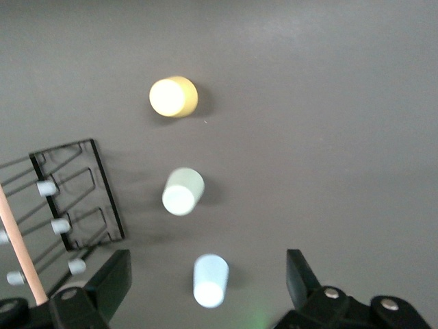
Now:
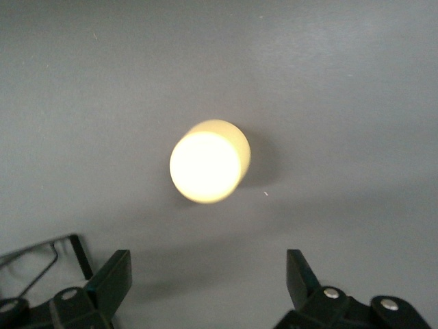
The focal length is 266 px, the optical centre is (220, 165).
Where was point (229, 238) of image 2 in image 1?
[183, 147]
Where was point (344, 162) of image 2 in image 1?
[251, 107]
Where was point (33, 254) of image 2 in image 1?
[66, 149]
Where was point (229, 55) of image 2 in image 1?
[188, 38]
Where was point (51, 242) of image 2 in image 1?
[77, 143]
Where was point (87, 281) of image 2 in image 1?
[97, 168]
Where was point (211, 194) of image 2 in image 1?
[169, 111]
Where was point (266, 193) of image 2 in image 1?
[205, 122]
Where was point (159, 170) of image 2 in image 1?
[144, 103]
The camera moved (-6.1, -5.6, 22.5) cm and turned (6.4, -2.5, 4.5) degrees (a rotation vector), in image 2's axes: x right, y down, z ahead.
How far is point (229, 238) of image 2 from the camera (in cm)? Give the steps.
Match in image 1: (183, 147)
Lens distortion: small
Without the rotation = (183, 147) rotated by (-6.4, 2.5, -4.5) degrees = (195, 179)
Shift in y = 179 - 238 = -59 px
Pixels from centre = 179 - 165 = 14 px
Depth = (focal length × move down - pixels from centre × move ahead) / shift = (266 × (-5.6) - 14 × 22.5) / (-59) = (-1489.6 - 315) / (-59) = -1804.6 / (-59) = 30.6 cm
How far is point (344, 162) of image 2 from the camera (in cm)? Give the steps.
Match in image 1: (251, 107)
Lens distortion: small
Without the rotation = (251, 107) rotated by (-6.4, 2.5, -4.5) degrees = (259, 135)
Shift in x = 259 - 344 = -85 px
Pixels from centre = 259 - 220 = 39 px
Depth = (focal length × move right - pixels from centre × move ahead) / shift = (266 × (-6.1) - 39 × 22.5) / (-85) = (-1622.6 - 877.5) / (-85) = -2500.1 / (-85) = 29.4 cm
